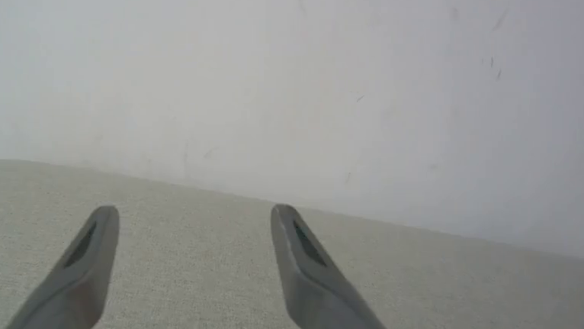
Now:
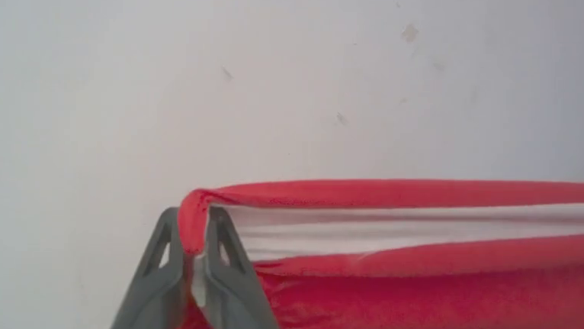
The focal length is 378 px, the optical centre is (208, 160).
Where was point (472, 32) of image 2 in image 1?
out of view
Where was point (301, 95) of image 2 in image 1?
out of view
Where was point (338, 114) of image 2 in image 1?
out of view
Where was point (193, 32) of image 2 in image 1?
out of view
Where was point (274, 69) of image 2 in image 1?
out of view
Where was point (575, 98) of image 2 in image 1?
out of view
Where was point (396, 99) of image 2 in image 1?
out of view
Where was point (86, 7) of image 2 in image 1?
out of view
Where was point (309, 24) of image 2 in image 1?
out of view
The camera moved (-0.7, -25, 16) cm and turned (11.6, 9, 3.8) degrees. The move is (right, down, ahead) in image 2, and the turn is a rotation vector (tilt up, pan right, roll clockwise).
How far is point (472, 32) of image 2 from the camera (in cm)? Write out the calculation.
Match in image 1: out of view, so can't triangulate
Depth ≈ 42.0 cm
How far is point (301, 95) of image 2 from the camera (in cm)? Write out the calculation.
Match in image 1: out of view, so can't triangulate
Depth ≈ 41.5 cm
